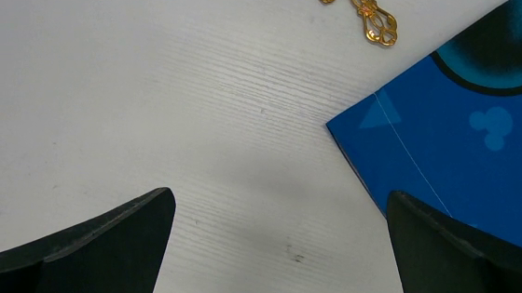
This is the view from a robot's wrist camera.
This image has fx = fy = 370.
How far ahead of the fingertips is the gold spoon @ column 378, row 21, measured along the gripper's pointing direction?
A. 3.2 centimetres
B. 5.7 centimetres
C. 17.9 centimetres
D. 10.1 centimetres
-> C
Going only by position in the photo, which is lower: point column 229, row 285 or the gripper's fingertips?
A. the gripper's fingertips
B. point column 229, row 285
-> B
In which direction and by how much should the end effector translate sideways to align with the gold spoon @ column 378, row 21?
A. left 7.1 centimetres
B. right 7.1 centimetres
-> B
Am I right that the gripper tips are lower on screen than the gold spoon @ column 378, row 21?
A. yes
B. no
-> A
